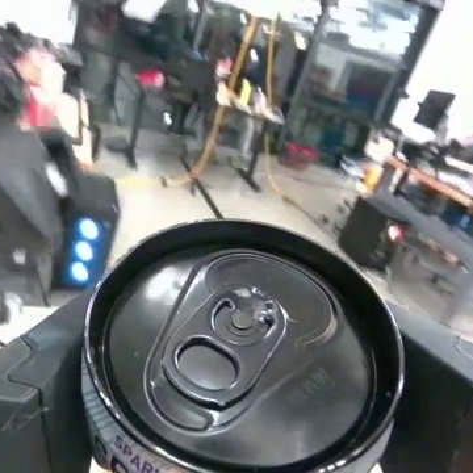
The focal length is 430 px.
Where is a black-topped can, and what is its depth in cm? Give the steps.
Location: (243, 361)
Edges: (85, 347), (401, 345)
Size in the image = √((401 − 85)² + (347 − 345)²) = 316 px
Real size ≈ 5.7 cm
Distance from the camera = focal length × real size / size in the image = 430 × 5.7 / 316 = 7.8 cm
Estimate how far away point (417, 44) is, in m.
4.69
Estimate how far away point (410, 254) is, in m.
3.44
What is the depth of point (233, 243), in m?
0.09
